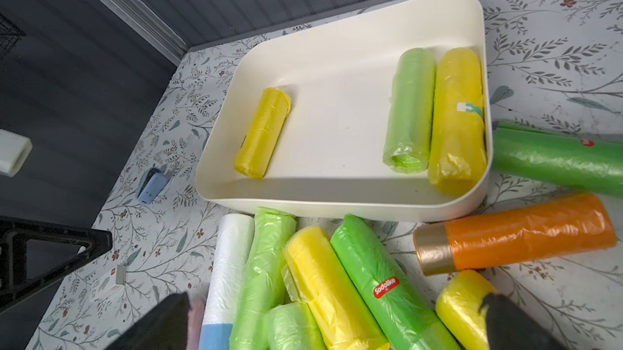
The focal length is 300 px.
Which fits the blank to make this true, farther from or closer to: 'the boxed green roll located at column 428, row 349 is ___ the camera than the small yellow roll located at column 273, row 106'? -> Closer to
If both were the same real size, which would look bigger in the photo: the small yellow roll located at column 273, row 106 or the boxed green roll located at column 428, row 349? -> The boxed green roll
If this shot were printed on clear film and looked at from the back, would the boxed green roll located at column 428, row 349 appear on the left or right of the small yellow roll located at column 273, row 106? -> Left
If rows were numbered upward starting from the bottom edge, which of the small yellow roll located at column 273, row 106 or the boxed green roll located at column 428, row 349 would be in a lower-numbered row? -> The boxed green roll
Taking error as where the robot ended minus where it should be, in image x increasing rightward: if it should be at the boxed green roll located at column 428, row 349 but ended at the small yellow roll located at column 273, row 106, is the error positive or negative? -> Negative
